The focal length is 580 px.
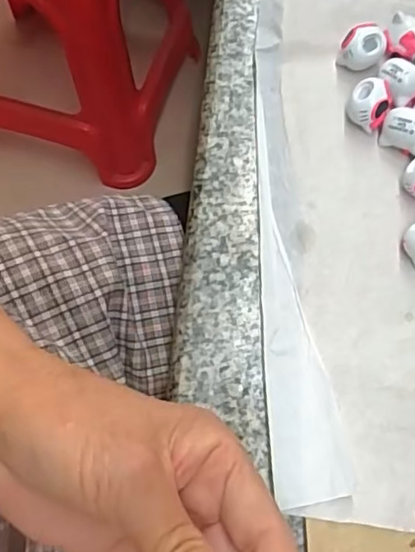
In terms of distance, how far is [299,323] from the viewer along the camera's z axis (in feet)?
0.904

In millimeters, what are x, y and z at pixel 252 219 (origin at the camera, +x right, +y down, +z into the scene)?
(24, -29, 302)

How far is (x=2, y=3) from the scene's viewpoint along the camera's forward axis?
130.8 cm

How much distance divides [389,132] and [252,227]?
0.297ft

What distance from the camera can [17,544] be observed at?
1.028 ft

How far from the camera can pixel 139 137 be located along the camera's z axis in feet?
3.514

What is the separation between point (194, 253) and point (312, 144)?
0.090 m

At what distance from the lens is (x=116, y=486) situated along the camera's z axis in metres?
0.182

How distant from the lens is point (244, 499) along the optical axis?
19.8 cm

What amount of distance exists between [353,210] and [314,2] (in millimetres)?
139

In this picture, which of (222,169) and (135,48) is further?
(135,48)

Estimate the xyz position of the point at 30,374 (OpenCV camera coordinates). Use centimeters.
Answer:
(-6.5, 3.6, 21.1)

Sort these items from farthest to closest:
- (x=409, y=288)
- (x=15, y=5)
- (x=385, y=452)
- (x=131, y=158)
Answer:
(x=15, y=5) → (x=131, y=158) → (x=409, y=288) → (x=385, y=452)

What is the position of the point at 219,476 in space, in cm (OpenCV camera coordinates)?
(0.4, 7.0, 20.1)

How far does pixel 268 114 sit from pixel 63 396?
0.200 meters

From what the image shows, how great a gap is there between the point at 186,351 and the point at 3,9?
130.1 cm

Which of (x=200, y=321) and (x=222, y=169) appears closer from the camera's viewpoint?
(x=200, y=321)

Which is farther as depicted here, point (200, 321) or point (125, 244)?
point (125, 244)

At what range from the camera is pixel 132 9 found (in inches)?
49.11

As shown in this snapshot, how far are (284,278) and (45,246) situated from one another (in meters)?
0.227

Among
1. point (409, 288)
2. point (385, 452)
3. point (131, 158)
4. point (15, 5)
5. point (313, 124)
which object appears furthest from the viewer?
point (15, 5)

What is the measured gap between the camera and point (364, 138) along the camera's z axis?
322mm

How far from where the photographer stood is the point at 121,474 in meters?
0.183
